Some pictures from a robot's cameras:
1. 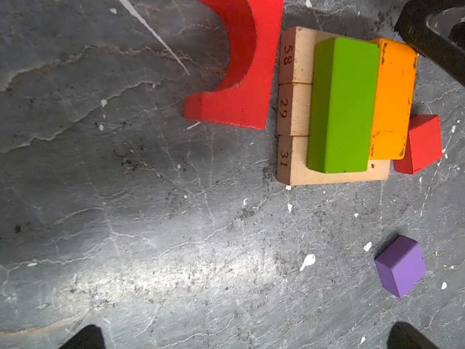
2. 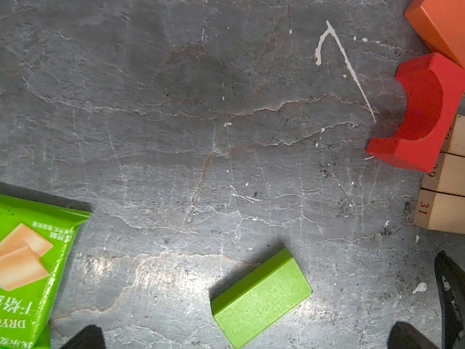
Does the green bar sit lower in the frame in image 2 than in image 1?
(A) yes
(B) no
A
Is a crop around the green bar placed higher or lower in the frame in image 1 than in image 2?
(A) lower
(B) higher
B
